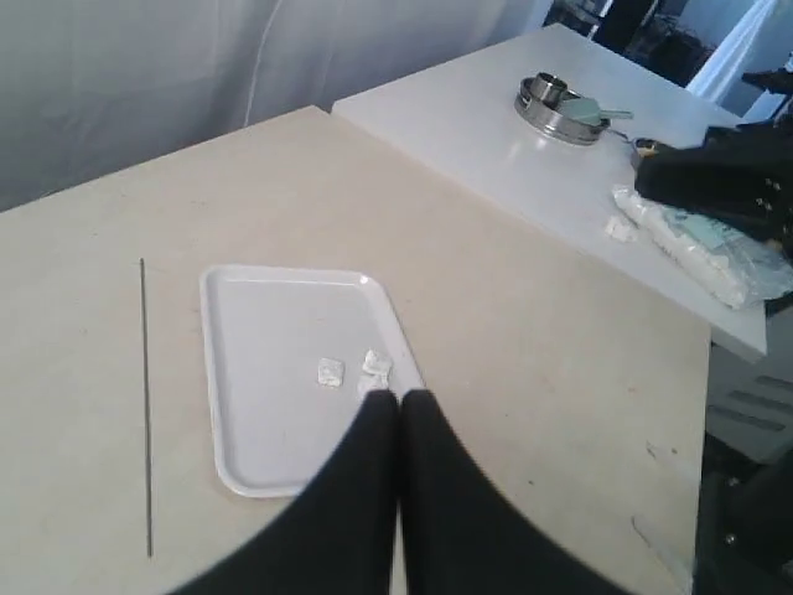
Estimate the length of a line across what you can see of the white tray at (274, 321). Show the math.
Real size ~ 19.8 cm
Opposite edges: (209, 385), (415, 366)
Size in the image = sqrt((415 - 209)**2 + (385 - 366)**2) = 207 px
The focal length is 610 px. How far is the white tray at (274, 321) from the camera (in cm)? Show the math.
Distance from the camera = focal length * real size / size in the image = 610 * 19.8 / 207 = 58.3 cm
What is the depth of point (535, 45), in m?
1.86
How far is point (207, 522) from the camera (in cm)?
43.0
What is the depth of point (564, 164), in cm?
115.5
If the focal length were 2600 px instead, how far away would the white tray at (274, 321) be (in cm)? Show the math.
Distance from the camera = focal length * real size / size in the image = 2600 * 19.8 / 207 = 248.7 cm
